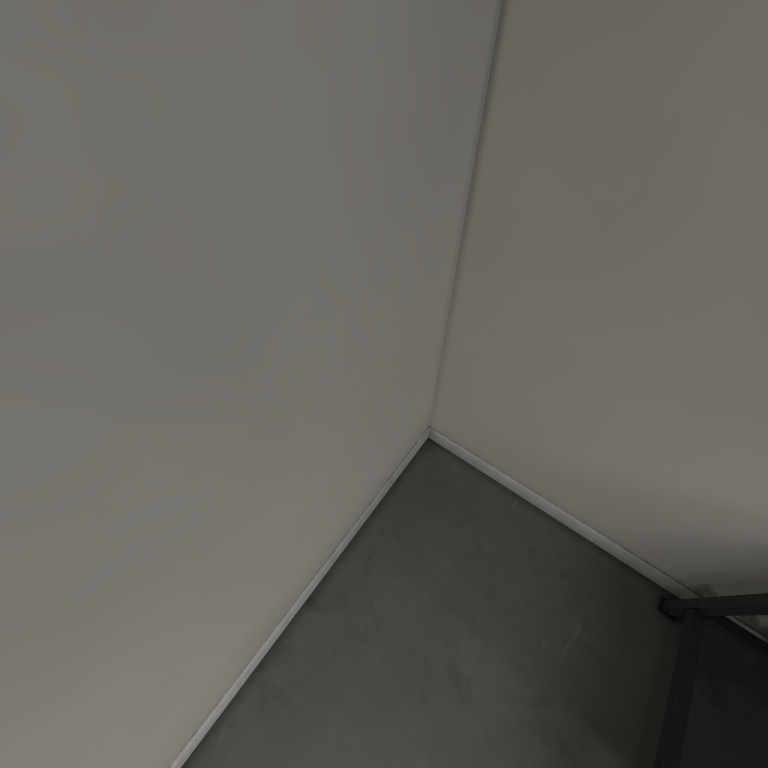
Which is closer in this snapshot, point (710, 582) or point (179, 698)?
point (179, 698)

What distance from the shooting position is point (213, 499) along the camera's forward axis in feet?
1.88

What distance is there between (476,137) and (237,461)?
79.6 centimetres

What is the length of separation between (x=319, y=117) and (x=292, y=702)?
5.582ft

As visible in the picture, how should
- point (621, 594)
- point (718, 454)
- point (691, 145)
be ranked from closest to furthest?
point (691, 145)
point (718, 454)
point (621, 594)

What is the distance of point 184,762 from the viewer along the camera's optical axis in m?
1.12

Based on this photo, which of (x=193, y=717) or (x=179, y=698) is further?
(x=193, y=717)

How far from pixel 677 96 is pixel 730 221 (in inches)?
8.57

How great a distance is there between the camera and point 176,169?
0.972 feet

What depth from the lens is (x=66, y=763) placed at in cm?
60.2

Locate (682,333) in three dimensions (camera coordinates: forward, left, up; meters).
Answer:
(0.709, -0.638, 0.108)

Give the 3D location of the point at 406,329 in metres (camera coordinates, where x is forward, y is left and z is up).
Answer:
(0.886, -0.060, 0.146)

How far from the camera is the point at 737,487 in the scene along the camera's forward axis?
873 mm

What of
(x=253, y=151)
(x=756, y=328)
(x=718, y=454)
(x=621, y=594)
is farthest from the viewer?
(x=621, y=594)

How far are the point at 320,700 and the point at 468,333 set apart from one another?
1420mm

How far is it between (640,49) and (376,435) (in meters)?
1.00

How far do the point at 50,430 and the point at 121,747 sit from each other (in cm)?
91.8

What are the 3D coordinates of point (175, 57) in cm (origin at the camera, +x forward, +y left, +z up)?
(26.0, 16.3, 25.6)

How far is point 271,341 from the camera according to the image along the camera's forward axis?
1.635 feet

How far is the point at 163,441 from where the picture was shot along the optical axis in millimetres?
429

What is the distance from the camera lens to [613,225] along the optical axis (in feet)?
2.15

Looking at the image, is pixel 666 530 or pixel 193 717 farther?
pixel 666 530

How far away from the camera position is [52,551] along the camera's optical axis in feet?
1.24
